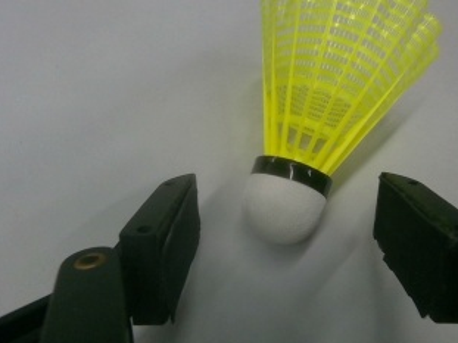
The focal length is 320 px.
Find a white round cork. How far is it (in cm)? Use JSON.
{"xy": [283, 203], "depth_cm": 8.5}
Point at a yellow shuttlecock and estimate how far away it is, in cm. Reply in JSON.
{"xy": [351, 49], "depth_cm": 8.4}
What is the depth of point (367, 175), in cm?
12.8
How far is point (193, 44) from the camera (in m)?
0.152
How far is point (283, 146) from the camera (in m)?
0.091
